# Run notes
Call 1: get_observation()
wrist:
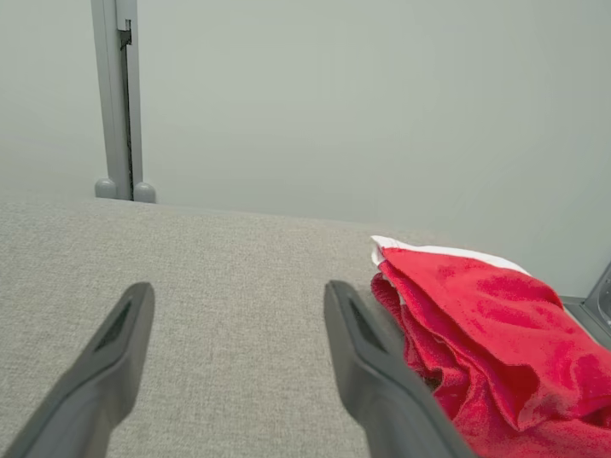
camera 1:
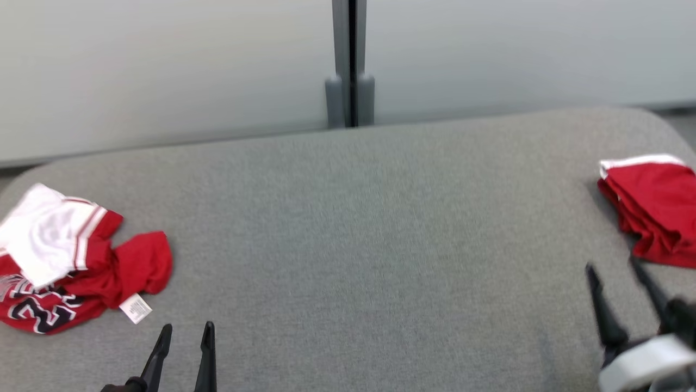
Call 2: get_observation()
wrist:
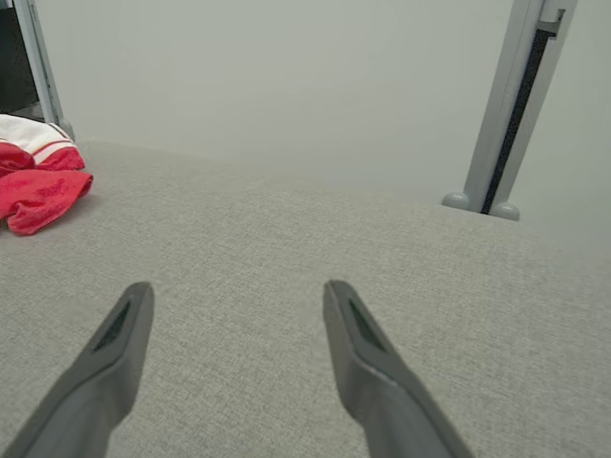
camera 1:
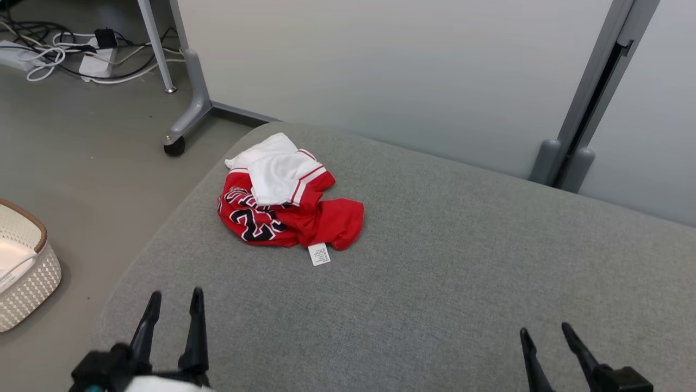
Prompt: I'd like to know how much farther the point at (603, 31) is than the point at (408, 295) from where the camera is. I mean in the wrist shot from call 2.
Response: 30.7 centimetres.

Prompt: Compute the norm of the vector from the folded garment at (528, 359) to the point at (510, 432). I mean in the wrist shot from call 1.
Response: roughly 3.8 centimetres

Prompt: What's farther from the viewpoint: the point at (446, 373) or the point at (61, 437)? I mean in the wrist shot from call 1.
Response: The point at (446, 373) is further.

